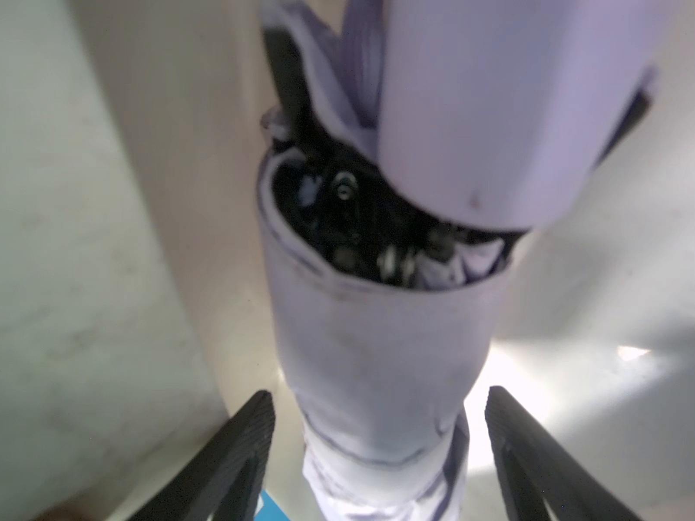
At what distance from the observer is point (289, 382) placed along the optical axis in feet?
0.271

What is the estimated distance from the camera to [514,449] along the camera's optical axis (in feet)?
0.259

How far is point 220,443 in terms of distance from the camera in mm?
75

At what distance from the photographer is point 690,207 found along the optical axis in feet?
0.207

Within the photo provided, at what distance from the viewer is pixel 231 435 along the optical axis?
0.253 feet

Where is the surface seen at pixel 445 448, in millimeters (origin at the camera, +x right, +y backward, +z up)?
(31, -92, -55)

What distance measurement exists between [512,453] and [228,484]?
7.5 cm

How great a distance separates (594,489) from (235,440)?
3.16 inches

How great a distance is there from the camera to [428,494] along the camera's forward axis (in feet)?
0.329

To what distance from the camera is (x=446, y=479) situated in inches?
4.08

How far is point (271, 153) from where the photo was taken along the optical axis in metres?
0.066

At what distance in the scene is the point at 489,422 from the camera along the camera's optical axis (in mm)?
96

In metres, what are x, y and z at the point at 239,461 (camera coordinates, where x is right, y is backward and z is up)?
(-0.027, -0.080, -0.048)

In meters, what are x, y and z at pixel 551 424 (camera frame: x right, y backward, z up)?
(0.097, -0.132, -0.072)
